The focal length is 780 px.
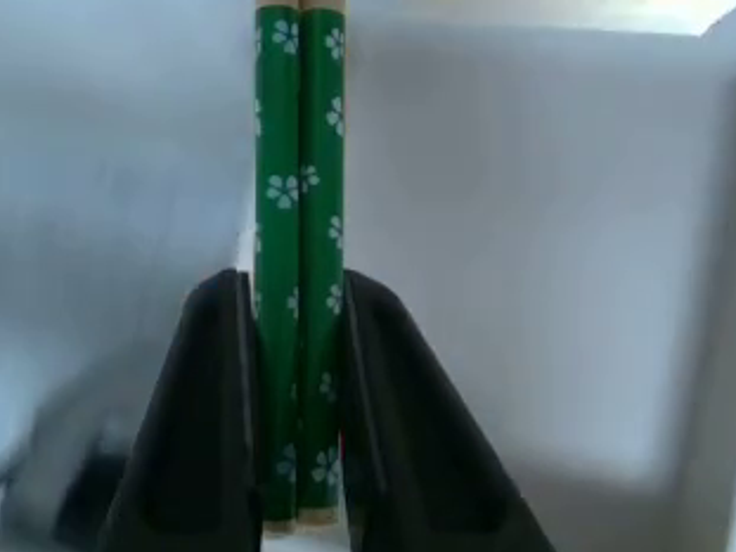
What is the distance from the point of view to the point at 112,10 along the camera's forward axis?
1.735 feet

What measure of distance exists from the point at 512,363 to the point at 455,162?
0.16m

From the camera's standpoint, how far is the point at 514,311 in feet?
2.09

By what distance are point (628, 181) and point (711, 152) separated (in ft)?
0.18

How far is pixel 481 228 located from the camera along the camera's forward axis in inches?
25.18

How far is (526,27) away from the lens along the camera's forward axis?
455 millimetres

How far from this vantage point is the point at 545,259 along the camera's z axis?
632mm

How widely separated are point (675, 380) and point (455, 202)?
20.9 cm

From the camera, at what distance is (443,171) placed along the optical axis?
2.075ft

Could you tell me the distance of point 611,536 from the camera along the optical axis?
617 millimetres

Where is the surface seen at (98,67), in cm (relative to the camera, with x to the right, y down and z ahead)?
(-24.0, -18.6, 66.7)

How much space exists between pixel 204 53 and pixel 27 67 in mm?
241

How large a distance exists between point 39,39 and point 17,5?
0.07 m

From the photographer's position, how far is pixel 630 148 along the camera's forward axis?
600mm

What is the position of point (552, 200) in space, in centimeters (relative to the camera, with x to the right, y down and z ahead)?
(13.5, -5.6, 62.3)

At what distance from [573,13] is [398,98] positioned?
0.706 ft

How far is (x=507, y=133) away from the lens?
620 mm

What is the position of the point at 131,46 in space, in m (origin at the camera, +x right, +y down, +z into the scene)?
(-0.188, -0.182, 0.600)
